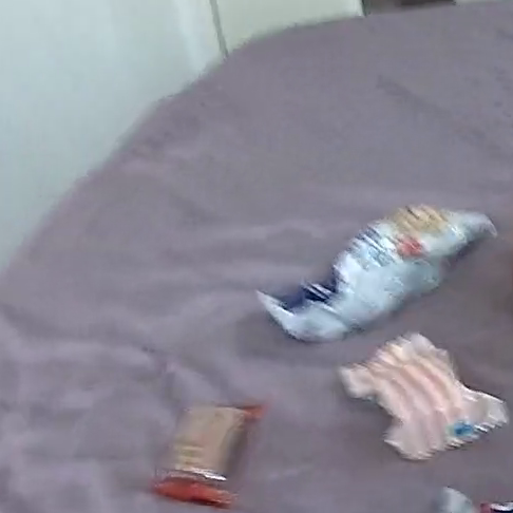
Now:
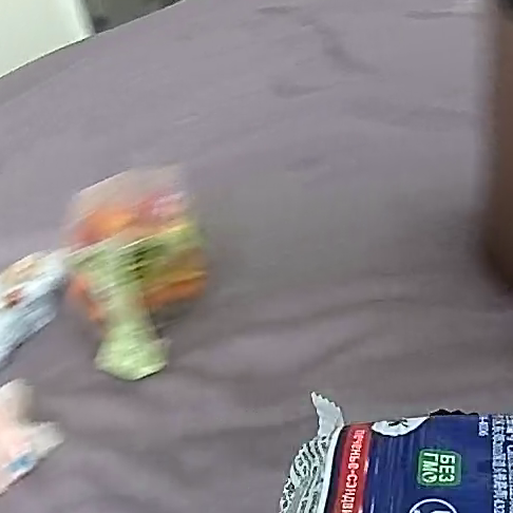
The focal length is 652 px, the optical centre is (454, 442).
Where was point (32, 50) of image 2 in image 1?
[299, 12]
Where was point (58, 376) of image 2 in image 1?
[480, 345]
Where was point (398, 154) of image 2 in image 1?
out of view
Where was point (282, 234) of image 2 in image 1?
out of view
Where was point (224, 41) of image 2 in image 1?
out of view
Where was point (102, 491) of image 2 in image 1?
out of view
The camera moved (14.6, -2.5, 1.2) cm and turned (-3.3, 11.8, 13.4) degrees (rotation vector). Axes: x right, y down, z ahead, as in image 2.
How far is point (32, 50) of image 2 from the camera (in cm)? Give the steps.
In image 1: (299, 12)
Lens distortion: too large to triangulate
Depth: about 123.0 cm
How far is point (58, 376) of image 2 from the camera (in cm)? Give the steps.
In image 1: (480, 345)
Lens distortion: too large to triangulate
Depth: about 30.0 cm
